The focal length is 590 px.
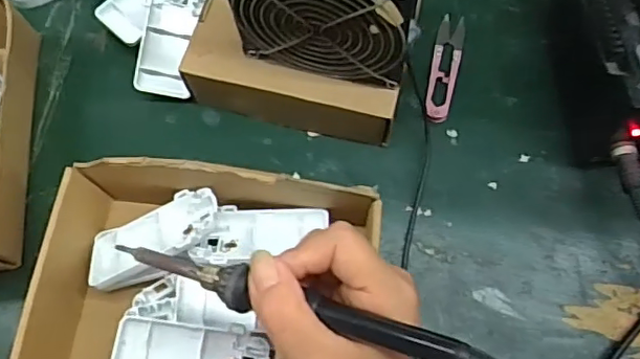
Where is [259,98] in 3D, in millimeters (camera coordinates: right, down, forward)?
(-47, -63, 452)

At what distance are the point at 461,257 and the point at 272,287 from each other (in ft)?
0.694

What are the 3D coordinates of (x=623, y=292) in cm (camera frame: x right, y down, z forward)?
(21.9, 8.1, 42.4)

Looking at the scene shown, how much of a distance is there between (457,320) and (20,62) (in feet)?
1.248

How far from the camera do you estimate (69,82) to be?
49.0 centimetres

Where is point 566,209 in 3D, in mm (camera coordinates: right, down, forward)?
(184, 22, 437)

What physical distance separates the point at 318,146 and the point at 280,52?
8.7 cm

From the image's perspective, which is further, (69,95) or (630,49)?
(69,95)

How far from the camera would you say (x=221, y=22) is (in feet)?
1.455

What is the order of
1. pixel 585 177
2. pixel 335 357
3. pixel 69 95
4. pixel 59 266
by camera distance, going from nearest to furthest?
1. pixel 335 357
2. pixel 59 266
3. pixel 585 177
4. pixel 69 95

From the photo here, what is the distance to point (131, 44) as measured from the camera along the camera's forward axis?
474mm

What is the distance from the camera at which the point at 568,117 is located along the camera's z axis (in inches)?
17.59

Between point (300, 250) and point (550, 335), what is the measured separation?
0.759ft

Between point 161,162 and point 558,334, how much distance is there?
29.8 cm

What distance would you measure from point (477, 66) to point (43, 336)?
37.8 centimetres

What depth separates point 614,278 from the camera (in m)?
0.430

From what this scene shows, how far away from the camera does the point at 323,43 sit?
390mm

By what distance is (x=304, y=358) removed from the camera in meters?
0.263

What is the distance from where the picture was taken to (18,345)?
0.354 metres

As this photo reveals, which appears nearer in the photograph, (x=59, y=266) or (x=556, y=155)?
(x=59, y=266)

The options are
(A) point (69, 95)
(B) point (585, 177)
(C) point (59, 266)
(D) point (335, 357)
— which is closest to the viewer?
(D) point (335, 357)

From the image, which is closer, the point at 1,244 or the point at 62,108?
the point at 1,244

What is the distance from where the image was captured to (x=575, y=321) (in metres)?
0.417
